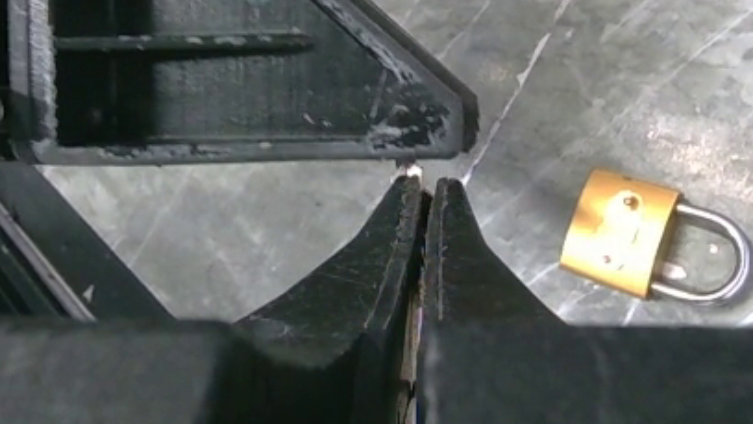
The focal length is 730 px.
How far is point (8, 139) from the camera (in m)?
0.143
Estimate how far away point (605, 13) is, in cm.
27.7
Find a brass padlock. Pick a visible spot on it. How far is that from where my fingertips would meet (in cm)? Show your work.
Where the fingertips would meet: at (429, 194), depth ≈ 14.9 cm
Brass padlock: at (617, 237), depth ≈ 23.6 cm
Ahead = object depth - fingertip depth = 23.6 - 14.9 = 8.7 cm
Right of the fingertips ≈ 5.8 cm
Down from the fingertips ≈ 2.5 cm
Distance = √(ahead² + right² + down²) = √(8.7² + 5.8² + 2.5²) = 10.8 cm
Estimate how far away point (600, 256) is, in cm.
23.7
